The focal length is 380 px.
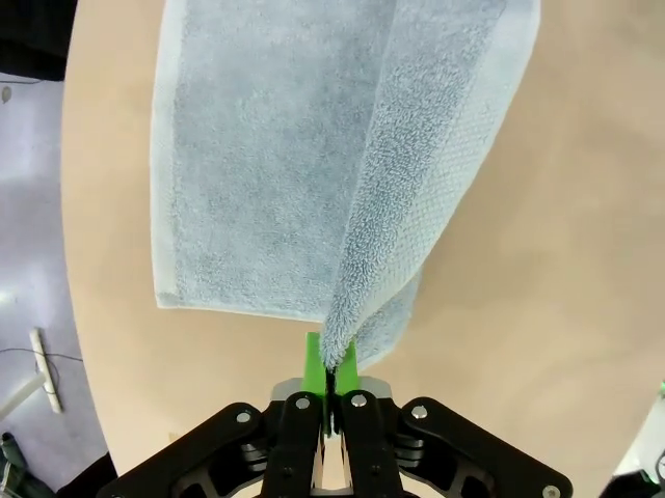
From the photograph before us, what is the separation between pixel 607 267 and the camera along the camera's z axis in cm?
24.2

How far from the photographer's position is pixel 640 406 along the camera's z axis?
27.4 centimetres

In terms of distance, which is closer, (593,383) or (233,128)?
(233,128)

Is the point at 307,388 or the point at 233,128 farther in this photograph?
the point at 233,128

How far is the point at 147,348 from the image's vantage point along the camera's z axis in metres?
0.293

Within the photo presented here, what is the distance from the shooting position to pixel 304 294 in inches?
10.47

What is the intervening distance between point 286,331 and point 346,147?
13.9 cm

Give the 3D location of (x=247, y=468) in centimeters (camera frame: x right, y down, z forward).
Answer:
(-2.4, 6.1, 9.4)

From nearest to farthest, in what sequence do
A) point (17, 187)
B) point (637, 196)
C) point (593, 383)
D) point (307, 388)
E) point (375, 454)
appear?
point (375, 454), point (307, 388), point (637, 196), point (593, 383), point (17, 187)

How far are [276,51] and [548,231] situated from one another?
0.226m

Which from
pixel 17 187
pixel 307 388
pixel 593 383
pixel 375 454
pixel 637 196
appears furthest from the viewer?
pixel 17 187

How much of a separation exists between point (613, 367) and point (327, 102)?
0.331 m

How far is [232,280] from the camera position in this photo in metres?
0.268

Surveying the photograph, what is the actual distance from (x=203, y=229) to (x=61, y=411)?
6.855 ft

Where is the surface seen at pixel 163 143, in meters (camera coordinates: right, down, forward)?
(-0.121, -0.081, 0.245)

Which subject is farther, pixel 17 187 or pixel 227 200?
pixel 17 187

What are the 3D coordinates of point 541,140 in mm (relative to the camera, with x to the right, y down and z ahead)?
(145, -79, 224)

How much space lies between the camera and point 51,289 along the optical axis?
1338 millimetres

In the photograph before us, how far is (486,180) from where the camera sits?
0.235m

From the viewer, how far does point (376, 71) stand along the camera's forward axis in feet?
0.729

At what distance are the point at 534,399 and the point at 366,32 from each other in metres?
0.317

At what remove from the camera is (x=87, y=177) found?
0.846ft

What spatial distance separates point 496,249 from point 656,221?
0.157m
